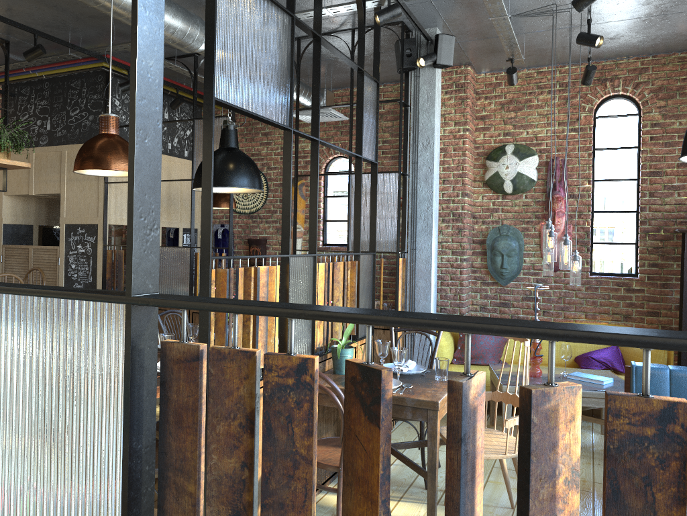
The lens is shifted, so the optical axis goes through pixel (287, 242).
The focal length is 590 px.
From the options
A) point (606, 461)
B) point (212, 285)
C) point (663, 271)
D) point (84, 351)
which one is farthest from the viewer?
point (663, 271)

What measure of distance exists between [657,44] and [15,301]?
20.0 feet

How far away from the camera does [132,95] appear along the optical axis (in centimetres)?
72

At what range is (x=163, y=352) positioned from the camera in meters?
0.72

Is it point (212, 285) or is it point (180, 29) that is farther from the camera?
point (180, 29)

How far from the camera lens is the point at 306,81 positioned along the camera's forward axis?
6.73 m

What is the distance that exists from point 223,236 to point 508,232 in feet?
11.3

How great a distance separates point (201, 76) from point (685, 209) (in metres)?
4.82

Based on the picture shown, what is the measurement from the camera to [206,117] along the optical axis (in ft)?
8.09

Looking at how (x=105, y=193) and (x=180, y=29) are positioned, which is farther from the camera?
(x=105, y=193)

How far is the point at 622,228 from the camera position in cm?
578

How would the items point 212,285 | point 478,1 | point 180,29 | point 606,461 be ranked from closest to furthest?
point 606,461
point 212,285
point 180,29
point 478,1

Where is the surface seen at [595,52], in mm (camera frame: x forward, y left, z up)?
(5534, -2879, 1782)

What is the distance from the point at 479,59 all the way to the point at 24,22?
4.21m

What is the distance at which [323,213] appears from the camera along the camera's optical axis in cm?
718

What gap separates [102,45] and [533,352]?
15.3 feet

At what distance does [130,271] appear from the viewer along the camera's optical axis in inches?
28.3

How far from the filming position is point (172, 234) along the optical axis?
24.2 ft

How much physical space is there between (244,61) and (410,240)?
2801 millimetres

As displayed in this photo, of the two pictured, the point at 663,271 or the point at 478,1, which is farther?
the point at 663,271

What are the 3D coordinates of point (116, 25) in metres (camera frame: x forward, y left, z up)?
(5.09, 1.48, 1.86)

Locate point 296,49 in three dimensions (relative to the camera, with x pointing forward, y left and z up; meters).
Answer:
(5.62, -0.08, 1.83)

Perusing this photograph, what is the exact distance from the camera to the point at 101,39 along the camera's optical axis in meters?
5.44
